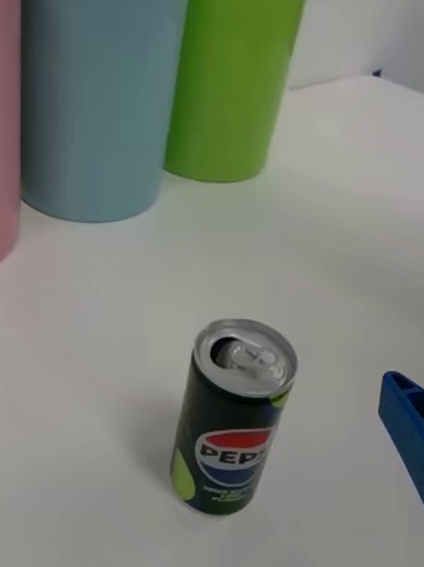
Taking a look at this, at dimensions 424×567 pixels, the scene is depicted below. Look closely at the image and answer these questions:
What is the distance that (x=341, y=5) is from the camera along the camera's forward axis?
87.8cm

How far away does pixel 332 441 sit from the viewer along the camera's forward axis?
394 millimetres

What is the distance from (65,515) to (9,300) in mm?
185

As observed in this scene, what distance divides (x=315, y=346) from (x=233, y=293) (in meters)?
0.08

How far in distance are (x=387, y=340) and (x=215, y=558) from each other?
0.24 m

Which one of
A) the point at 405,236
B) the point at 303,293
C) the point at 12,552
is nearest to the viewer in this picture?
the point at 12,552

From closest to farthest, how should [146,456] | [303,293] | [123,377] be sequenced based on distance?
[146,456], [123,377], [303,293]

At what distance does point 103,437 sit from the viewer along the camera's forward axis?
14.44 inches

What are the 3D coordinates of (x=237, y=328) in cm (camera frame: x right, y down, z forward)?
(1.3, 2.3, 30.9)

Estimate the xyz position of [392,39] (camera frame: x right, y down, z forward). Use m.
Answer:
(0.324, -0.440, 1.035)

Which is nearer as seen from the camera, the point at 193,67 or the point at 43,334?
the point at 43,334

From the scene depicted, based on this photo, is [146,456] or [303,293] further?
[303,293]

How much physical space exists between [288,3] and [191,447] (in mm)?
432

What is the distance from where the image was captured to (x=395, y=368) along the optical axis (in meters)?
0.46

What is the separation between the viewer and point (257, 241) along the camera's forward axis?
0.57 meters

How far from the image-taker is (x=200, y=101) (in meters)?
0.58

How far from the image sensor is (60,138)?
1.603 ft

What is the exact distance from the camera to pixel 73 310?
1.480ft

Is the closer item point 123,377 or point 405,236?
point 123,377

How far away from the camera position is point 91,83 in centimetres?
45.7

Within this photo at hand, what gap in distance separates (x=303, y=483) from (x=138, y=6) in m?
0.35

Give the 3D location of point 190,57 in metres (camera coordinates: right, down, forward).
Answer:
(-0.021, -0.224, 0.558)

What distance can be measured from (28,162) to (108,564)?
0.35 metres
